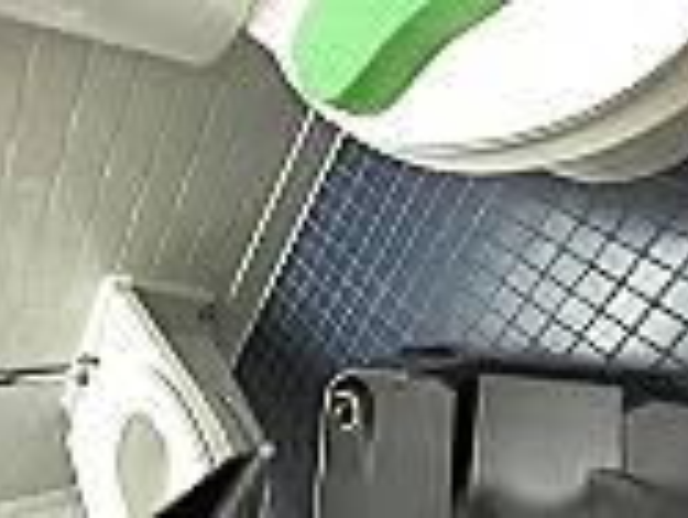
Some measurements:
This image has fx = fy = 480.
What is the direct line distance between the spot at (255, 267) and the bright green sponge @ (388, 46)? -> I'd say 897 mm.
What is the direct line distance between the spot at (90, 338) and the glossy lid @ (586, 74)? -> I'd say 1049 mm.
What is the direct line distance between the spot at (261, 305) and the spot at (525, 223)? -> I'd say 762 mm.
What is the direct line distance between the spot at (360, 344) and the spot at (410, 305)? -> I'd say 163 mm.
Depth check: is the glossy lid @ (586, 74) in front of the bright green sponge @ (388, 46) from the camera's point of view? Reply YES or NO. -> YES
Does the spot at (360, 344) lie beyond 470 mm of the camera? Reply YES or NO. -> YES
